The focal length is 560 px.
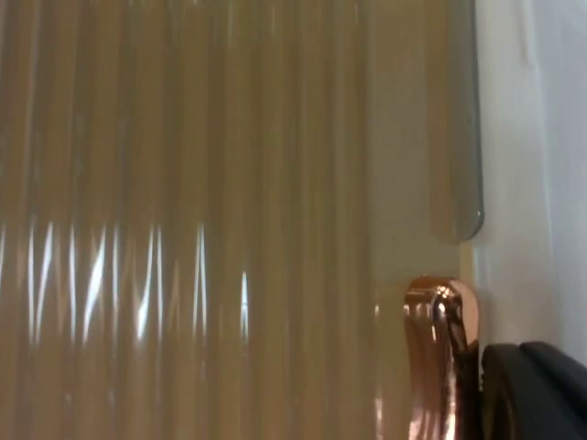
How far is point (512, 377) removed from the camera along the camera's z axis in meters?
0.10

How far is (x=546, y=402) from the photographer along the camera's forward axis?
0.305 ft

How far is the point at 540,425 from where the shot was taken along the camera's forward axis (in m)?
0.09

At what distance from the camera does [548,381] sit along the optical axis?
100 mm

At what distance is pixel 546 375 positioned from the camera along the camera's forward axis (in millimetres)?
102

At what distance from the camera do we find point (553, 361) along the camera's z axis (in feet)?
0.35

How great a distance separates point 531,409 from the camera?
9.1 cm

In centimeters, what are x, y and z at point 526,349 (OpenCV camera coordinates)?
(4.6, 2.4, 11.4)

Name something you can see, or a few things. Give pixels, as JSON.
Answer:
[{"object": "ribbed amber lid", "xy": [184, 212]}, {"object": "copper-coloured handle", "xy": [440, 353]}]

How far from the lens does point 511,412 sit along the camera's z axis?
0.09 metres
